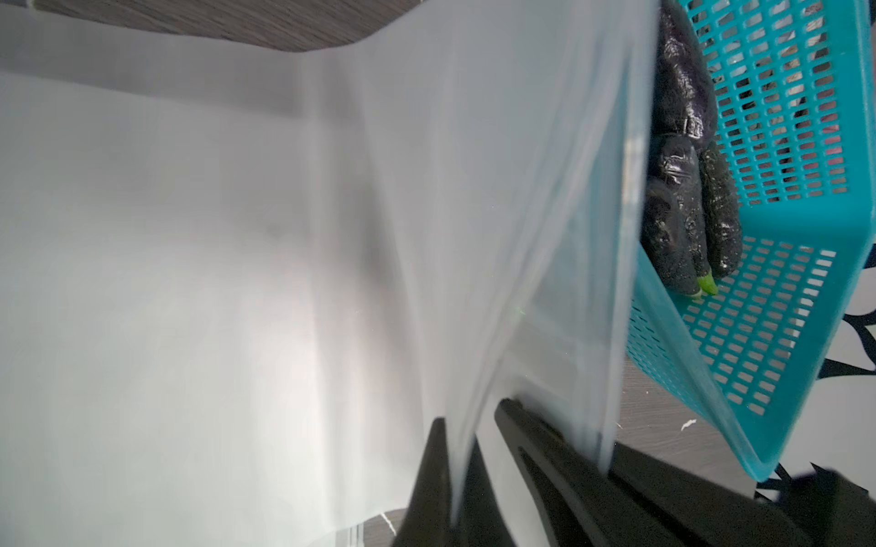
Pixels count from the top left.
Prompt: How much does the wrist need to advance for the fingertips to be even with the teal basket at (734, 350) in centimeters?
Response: 15.2 cm

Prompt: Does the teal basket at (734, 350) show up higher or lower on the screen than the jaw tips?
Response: higher

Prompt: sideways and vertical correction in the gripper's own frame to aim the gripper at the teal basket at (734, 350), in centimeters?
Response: right 26.2 cm, down 10.4 cm

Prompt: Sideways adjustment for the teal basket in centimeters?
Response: right 26.2 cm

